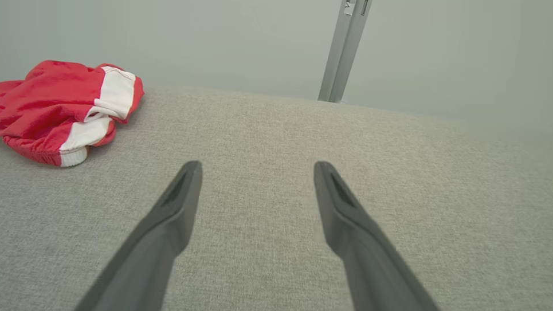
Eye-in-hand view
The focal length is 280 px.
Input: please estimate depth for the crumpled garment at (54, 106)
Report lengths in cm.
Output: I'd estimate 24 centimeters.
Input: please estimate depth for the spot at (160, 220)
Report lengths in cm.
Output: I'd estimate 7 centimeters.
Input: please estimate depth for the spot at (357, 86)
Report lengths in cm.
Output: I'd estimate 80 centimeters.
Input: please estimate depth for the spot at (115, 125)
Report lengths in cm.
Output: I'd estimate 31 centimeters.
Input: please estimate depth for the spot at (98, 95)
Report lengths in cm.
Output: I'd estimate 30 centimeters.
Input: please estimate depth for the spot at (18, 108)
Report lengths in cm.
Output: I'd estimate 24 centimeters.
